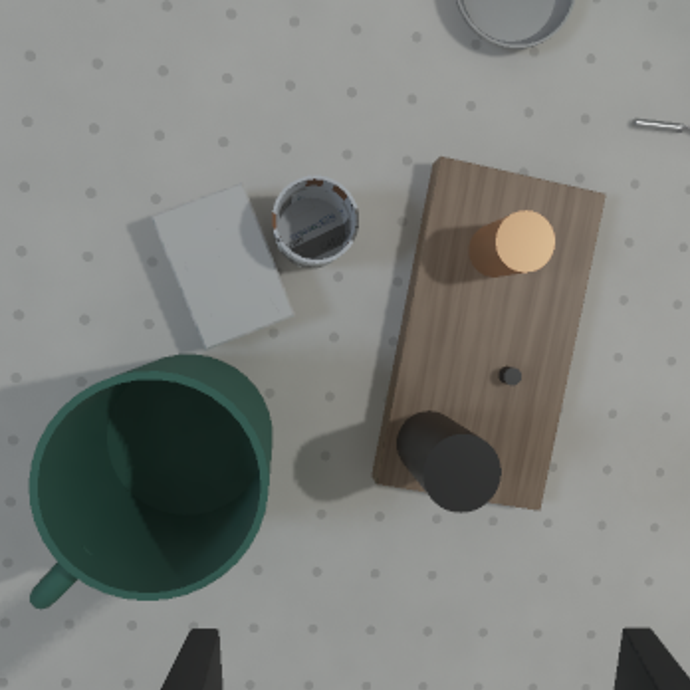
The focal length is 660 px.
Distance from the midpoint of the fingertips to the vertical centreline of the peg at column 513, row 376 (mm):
95 millimetres
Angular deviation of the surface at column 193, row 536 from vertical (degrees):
0 deg
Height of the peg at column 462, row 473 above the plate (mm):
64 millimetres
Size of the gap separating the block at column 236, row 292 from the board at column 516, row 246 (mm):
55 millimetres
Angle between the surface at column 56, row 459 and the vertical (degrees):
0 deg
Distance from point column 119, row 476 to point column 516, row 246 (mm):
222 millimetres
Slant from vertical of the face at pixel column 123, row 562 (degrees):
0 deg
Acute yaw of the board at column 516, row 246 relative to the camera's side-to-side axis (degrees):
79 deg
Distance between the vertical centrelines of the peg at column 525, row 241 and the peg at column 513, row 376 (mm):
63 millimetres
